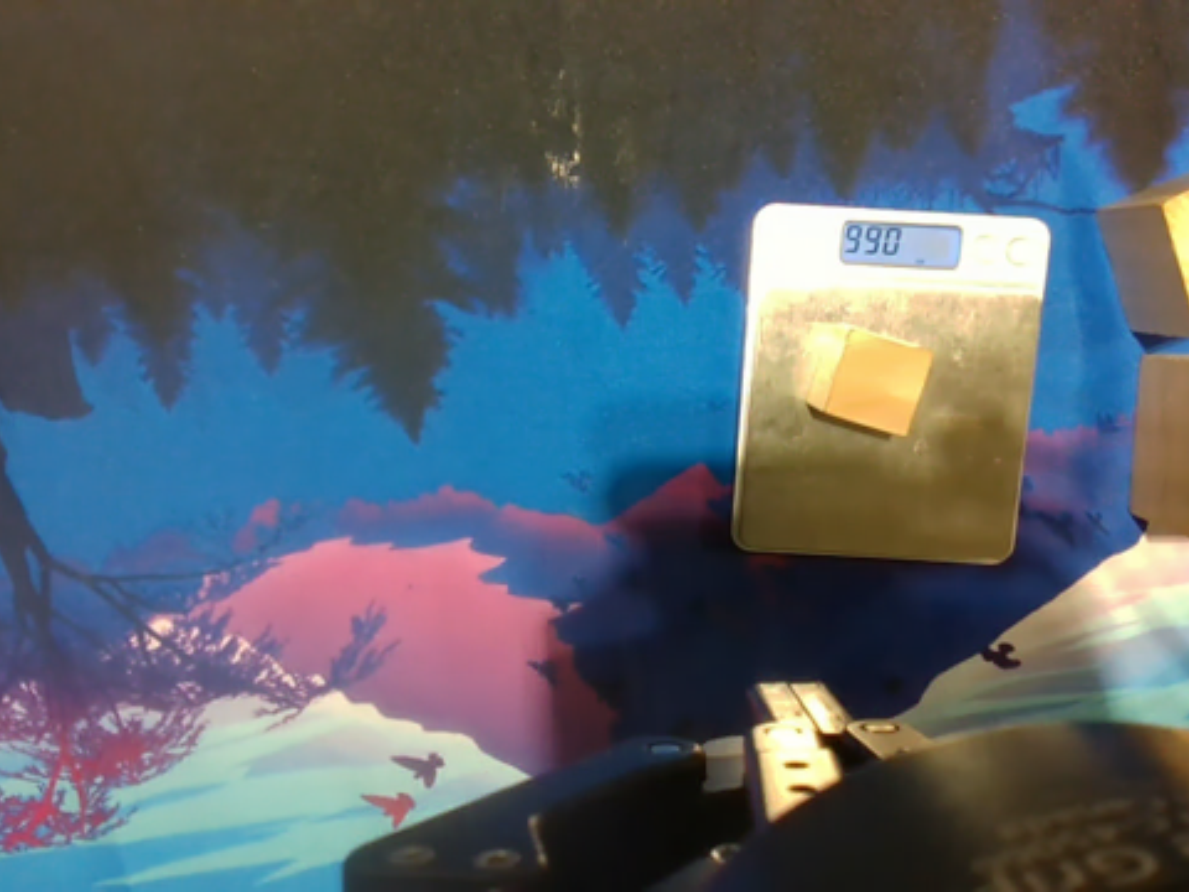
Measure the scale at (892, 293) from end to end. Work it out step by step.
Actual span ≈ 12.6 cm
Endpoints: (879, 557), (902, 211)
Span in the image = √((902 − 879)² + (557 − 211)²) = 347 px
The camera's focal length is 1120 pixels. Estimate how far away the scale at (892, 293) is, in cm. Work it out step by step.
Depth = focal length × actual span ÷ span in the image = 1120 × 12.6 ÷ 347 = 40.7 cm
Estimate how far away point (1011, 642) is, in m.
0.435
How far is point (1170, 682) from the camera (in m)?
0.438
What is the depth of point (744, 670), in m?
0.434
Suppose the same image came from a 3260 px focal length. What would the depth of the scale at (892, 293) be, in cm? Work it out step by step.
Depth = focal length × actual span ÷ span in the image = 3260 × 12.6 ÷ 347 = 118.4 cm
